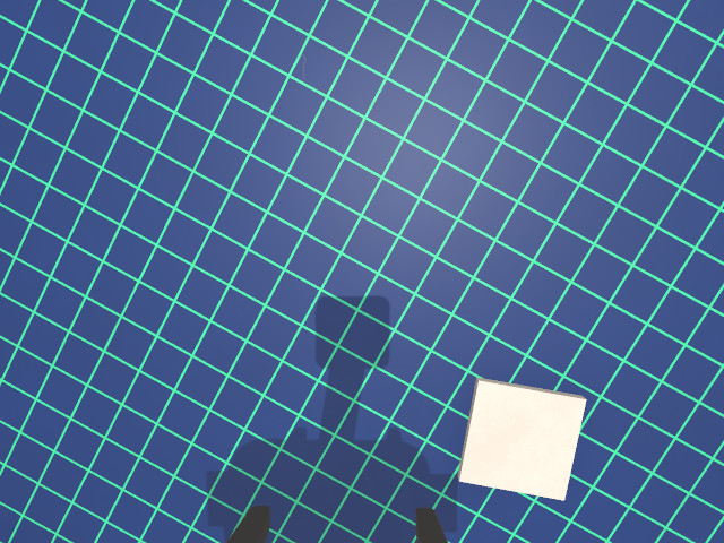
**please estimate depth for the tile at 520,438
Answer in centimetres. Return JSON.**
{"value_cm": 22.0}

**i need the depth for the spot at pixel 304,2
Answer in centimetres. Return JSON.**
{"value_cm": 21.3}

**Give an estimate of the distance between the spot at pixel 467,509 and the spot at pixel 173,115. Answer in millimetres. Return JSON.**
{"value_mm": 234}

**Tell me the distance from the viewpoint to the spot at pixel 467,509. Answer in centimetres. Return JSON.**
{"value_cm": 23.0}

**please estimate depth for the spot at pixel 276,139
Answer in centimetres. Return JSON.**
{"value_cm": 21.9}

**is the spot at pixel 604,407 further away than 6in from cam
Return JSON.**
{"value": true}

